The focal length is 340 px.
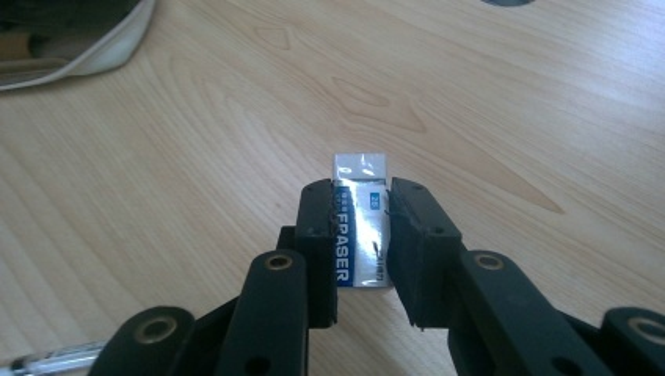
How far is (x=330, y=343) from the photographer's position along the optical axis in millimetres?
134

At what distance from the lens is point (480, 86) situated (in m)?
0.187

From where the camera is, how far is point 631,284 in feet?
0.449

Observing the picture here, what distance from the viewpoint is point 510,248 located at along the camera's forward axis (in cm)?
14.6

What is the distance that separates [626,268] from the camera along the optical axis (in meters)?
0.140

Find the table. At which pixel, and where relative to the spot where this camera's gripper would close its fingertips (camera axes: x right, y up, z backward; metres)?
(508, 118), offset (0.083, 0.043, -0.064)

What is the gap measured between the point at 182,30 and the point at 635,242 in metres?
0.273

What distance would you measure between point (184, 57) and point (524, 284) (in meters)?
0.220

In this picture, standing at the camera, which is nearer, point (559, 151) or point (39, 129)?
point (559, 151)

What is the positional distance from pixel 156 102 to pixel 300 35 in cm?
9.6

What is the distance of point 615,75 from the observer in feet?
0.605

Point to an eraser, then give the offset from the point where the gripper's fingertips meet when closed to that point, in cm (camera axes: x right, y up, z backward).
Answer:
(361, 227), offset (-0.1, -0.4, 2.1)

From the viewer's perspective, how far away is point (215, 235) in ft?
0.517

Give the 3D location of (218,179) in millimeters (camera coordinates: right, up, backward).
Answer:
(-57, 4, -171)

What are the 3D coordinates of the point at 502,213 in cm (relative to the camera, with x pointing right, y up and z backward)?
(7.7, -1.2, -15.3)

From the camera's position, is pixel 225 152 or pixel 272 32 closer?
pixel 225 152

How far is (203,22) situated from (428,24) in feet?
0.483

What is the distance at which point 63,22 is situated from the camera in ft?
0.721
